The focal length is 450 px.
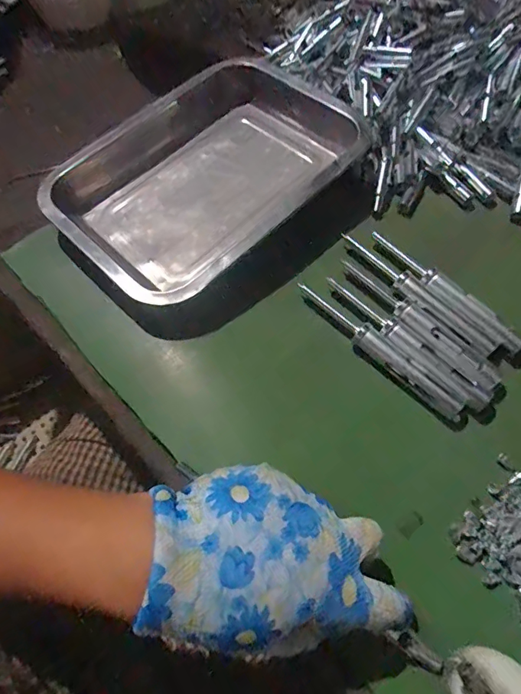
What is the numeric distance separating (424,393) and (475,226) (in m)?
0.173

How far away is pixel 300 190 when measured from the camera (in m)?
0.365

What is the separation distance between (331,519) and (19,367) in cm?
83.4

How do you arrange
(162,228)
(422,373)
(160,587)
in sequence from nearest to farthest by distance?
(160,587) → (422,373) → (162,228)

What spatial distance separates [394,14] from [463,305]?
11.62 inches

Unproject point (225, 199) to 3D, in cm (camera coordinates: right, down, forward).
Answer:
(-3.1, -13.5, 40.7)

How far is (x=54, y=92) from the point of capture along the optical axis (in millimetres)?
560

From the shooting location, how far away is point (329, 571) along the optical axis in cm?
21.0

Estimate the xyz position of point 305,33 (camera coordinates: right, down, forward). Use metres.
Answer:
(0.047, -0.333, 0.473)

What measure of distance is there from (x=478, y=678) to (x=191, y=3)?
2.018 feet

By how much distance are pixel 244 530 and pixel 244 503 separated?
1.3 cm

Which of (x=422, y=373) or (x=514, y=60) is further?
(x=514, y=60)

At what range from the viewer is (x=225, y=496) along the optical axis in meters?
0.225

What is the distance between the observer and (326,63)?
44.8 cm

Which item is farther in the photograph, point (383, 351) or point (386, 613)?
point (383, 351)

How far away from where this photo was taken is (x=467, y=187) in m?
0.396

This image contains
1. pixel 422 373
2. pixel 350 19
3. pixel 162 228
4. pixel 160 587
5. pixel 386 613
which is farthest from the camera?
pixel 350 19

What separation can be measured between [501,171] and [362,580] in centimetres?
36.3

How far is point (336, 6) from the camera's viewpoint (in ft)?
1.477

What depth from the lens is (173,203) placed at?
40.6 centimetres

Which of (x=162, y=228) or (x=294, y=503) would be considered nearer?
(x=294, y=503)

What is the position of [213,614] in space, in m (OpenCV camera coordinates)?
(-0.021, 0.119, 0.199)

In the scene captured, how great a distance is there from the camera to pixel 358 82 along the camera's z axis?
41.9 centimetres
